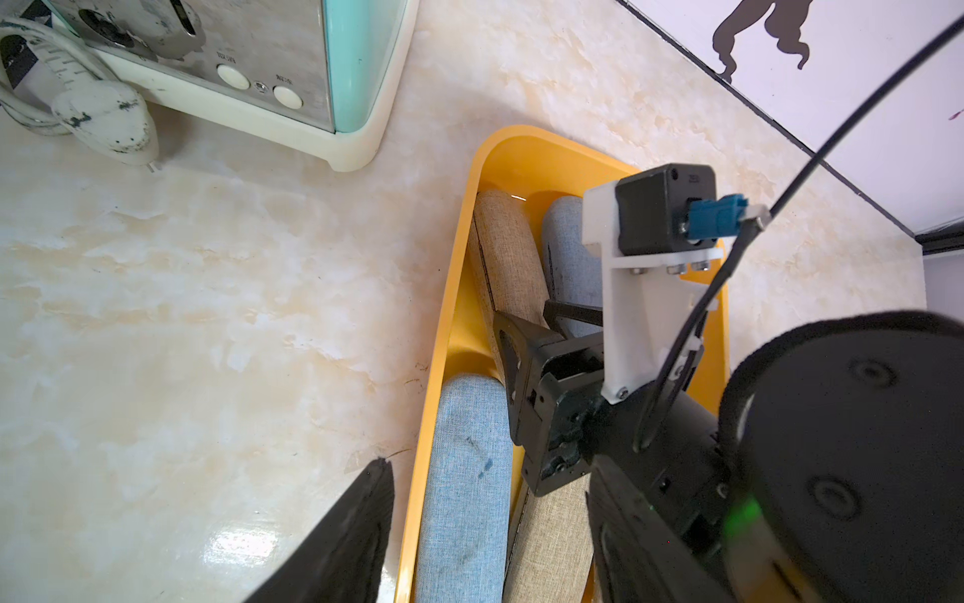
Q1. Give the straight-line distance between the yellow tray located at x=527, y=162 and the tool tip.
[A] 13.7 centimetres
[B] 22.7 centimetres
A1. B

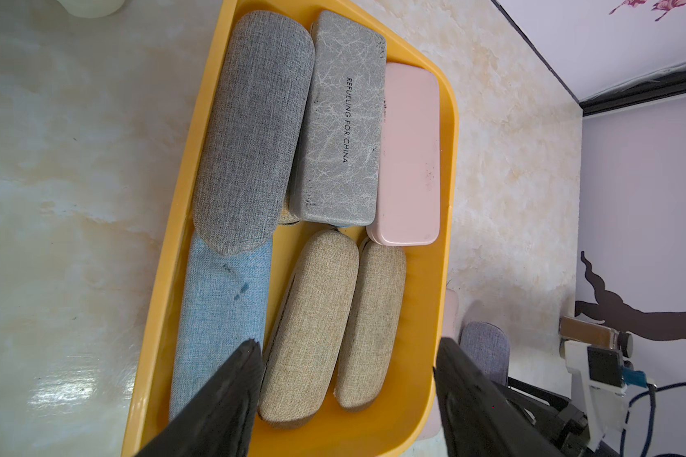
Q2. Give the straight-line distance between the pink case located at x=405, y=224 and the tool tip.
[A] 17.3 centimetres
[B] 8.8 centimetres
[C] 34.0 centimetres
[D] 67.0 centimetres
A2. A

